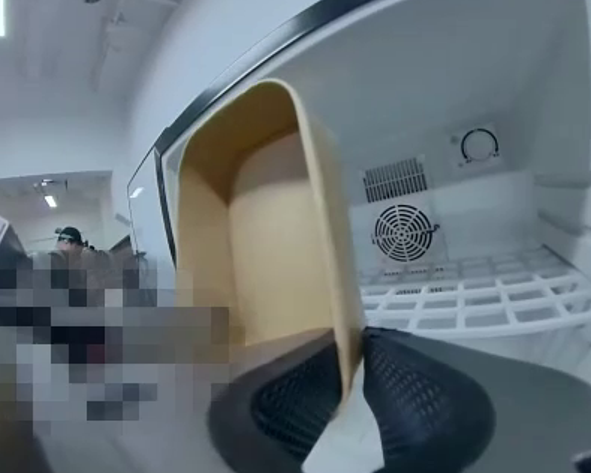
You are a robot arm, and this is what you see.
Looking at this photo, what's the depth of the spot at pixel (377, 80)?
Approx. 133 mm.

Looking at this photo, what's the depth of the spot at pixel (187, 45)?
Approx. 1166 mm.

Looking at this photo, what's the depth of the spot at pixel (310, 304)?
Approx. 135 mm.

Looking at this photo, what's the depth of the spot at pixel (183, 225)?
Approx. 160 mm.

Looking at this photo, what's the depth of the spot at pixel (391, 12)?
Approx. 75 mm.

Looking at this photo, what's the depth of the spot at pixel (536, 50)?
Approx. 64 mm.

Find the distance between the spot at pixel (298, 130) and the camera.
Approx. 138 mm.

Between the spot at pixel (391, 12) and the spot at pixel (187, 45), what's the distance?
Approx. 1727 mm.

